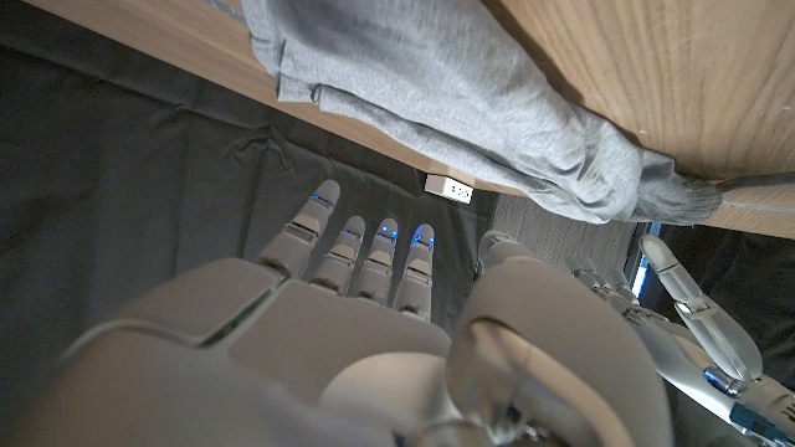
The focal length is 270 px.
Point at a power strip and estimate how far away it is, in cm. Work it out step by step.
Location: (442, 186)
Edges: (426, 180), (471, 195)
Apparent size = √((471 − 426)² + (195 − 180)²) = 47 px
Actual size ≈ 14.2 cm
Depth = focal length × actual size ÷ apparent size = 270 × 14.2 ÷ 47 = 81.6 cm
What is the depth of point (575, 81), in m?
0.182
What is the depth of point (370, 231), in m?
0.676
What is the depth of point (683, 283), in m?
0.255
